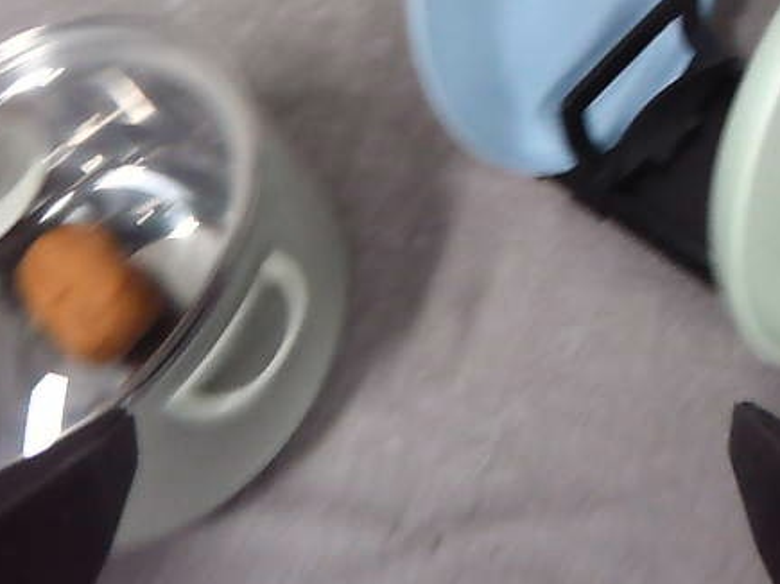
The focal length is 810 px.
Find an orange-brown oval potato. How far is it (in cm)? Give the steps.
Pixel: (78, 283)
Opposite edges: (35, 241), (136, 341)
Apparent size = √((136 - 35)² + (341 - 241)²) = 142 px
Physical size ≈ 7.6 cm
Depth = focal length · physical size / apparent size = 810 · 7.6 / 142 = 43.4 cm
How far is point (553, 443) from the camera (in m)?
0.402
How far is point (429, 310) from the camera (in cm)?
45.6
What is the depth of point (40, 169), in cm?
35.7
